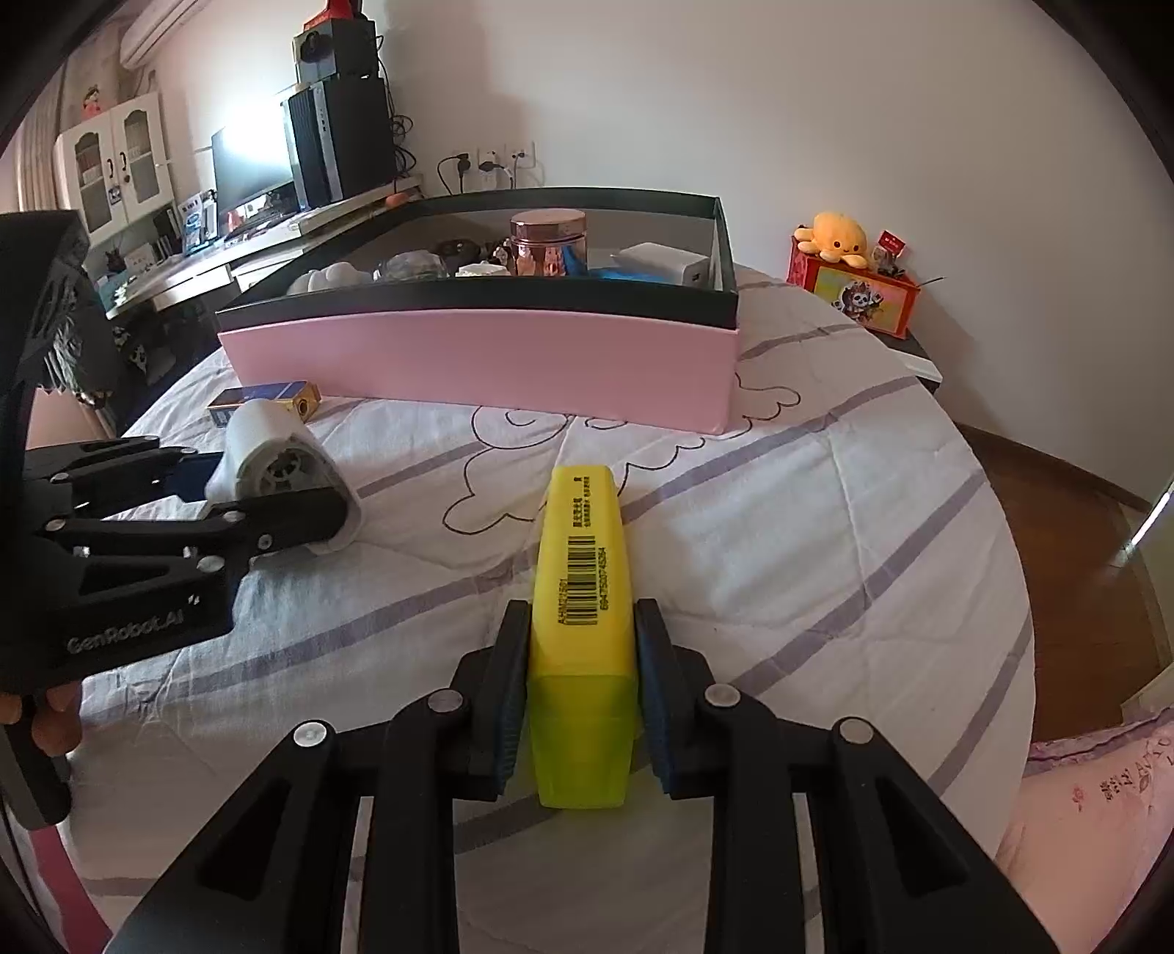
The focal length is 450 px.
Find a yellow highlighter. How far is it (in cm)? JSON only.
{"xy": [580, 693], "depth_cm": 8.8}
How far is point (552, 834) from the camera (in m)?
0.08
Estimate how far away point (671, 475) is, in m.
0.16
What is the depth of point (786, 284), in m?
0.28
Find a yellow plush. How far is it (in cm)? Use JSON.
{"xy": [837, 236], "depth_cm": 80.0}
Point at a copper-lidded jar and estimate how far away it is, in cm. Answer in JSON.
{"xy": [548, 240], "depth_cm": 22.8}
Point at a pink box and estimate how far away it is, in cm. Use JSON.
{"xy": [658, 372], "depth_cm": 16.0}
